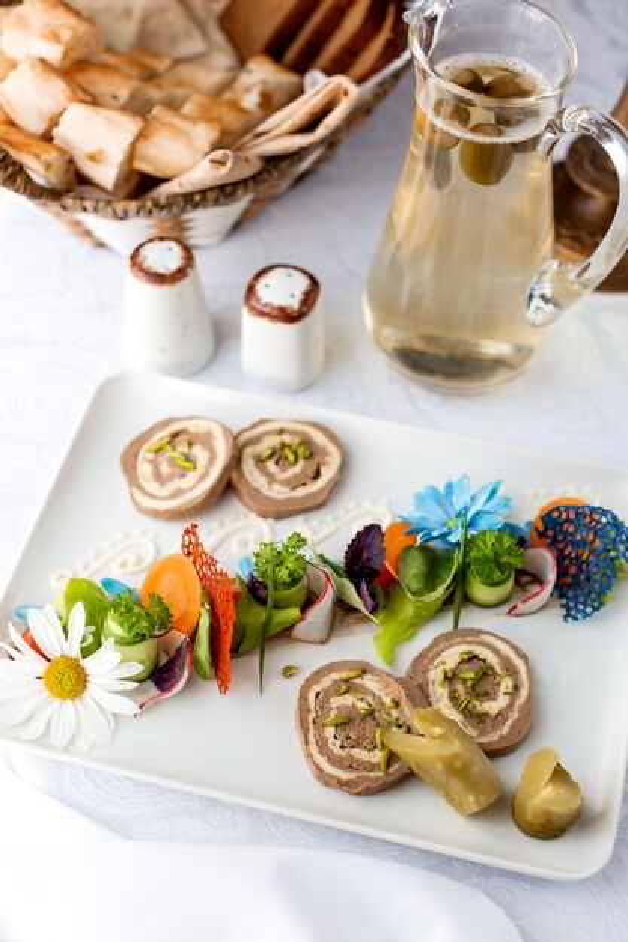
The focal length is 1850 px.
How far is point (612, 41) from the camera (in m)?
1.068
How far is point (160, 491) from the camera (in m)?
0.849
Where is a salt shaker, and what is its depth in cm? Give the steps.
Pixel: (166, 310)
Edge pixels: (157, 238), (175, 375)
Size in the image = √((175 − 157)² + (375 − 238)²) = 138 px
Actual size ≈ 6.6 cm
Distance = focal length × actual size ÷ size in the image = 1850 × 6.6 ÷ 138 = 88.5 cm
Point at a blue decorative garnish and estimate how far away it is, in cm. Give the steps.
Pixel: (455, 512)
Edge pixels: (404, 519), (509, 500)
Size in the image = √((509 − 404)² + (519 − 500)²) = 107 px
Actual size ≈ 4.8 cm
Distance = focal length × actual size ÷ size in the image = 1850 × 4.8 ÷ 107 = 83.0 cm
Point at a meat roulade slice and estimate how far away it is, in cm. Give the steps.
Pixel: (353, 726)
Edge pixels: (344, 661), (363, 793)
Size in the image = √((363 − 344)² + (793 − 661)²) = 133 px
Actual size ≈ 5.6 cm
Distance = focal length × actual size ÷ size in the image = 1850 × 5.6 ÷ 133 = 77.9 cm
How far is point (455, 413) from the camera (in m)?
0.915
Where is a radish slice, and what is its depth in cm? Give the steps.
Pixel: (318, 610)
Edge pixels: (312, 643), (323, 569)
Size in the image = √((323 − 312)² + (643 − 569)²) = 75 px
Actual size ≈ 3.2 cm
Distance = focal length × actual size ÷ size in the image = 1850 × 3.2 ÷ 75 = 78.9 cm
